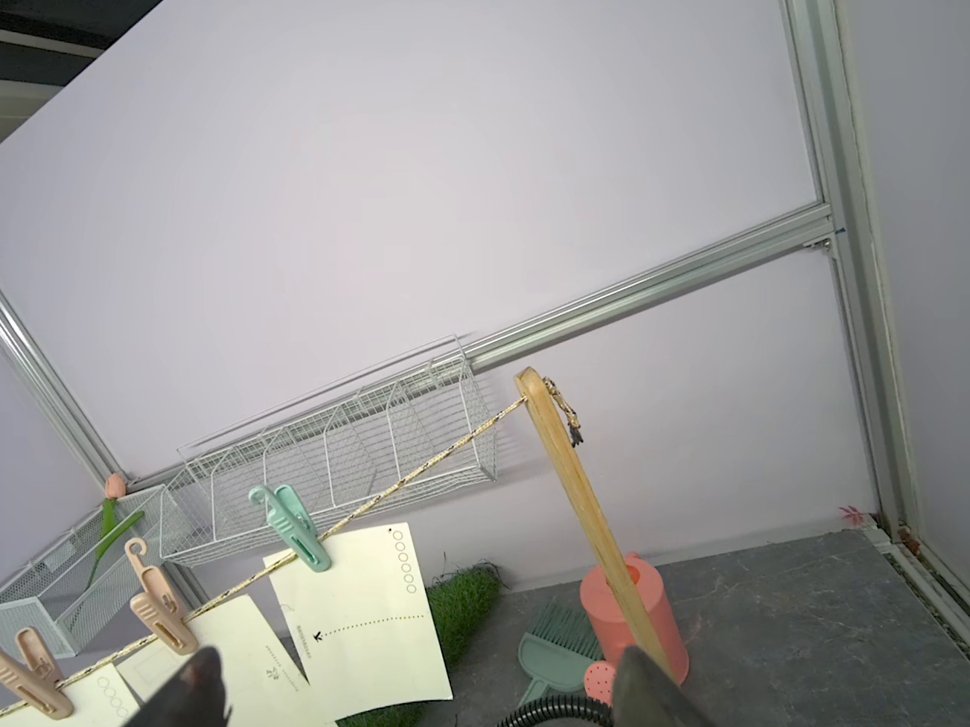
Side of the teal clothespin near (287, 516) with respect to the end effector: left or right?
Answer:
left
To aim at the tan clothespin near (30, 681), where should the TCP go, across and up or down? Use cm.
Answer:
left: 23.8 centimeters; down: 19.7 centimeters
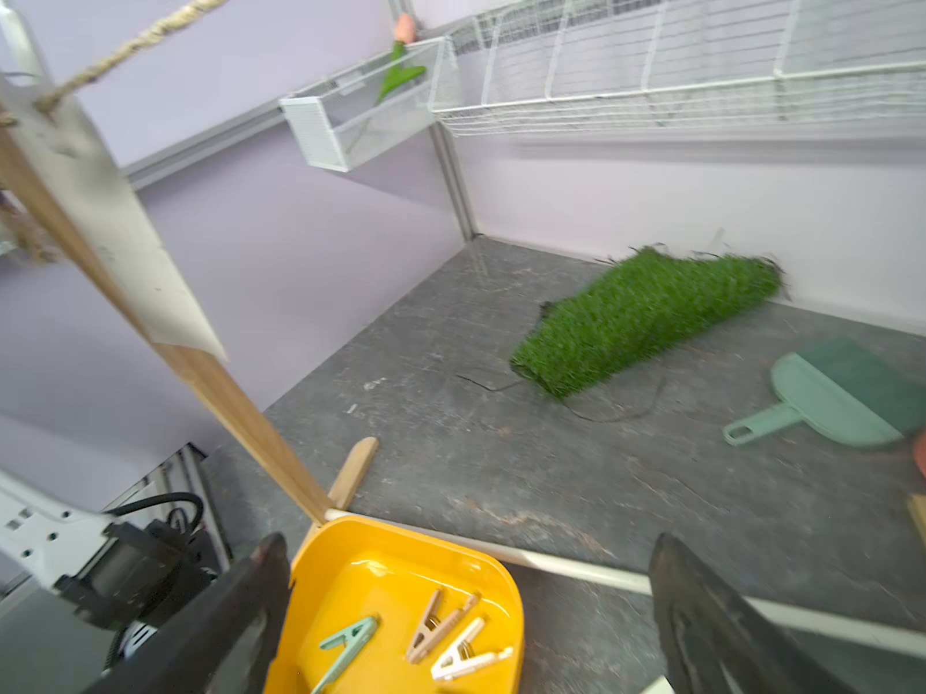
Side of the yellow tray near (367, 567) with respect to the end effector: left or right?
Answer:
left
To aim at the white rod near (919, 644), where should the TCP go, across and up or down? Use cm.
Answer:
right: 32.3 centimeters; down: 22.0 centimeters
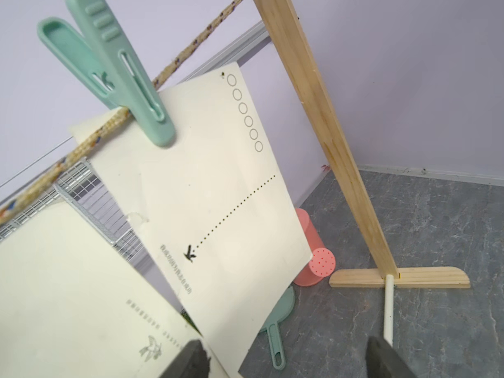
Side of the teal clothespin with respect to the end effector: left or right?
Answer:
left
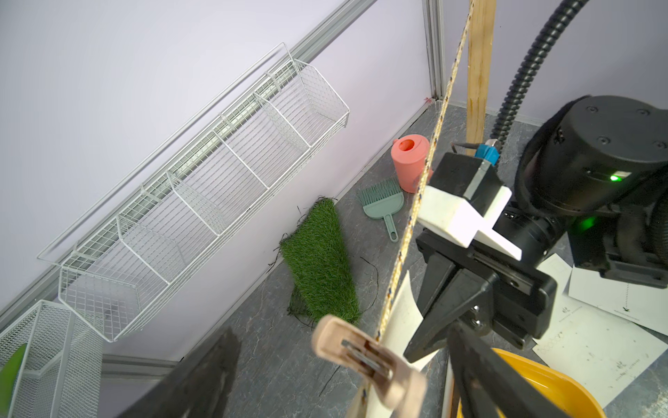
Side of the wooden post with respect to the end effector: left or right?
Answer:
right
